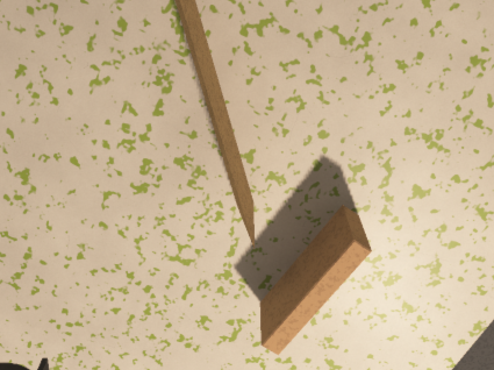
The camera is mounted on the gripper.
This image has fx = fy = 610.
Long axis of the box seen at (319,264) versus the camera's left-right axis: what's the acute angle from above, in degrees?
55 deg
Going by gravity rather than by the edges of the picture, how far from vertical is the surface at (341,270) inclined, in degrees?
90 deg
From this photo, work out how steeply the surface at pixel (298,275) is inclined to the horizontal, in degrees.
90 deg
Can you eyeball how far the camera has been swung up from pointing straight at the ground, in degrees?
23 deg
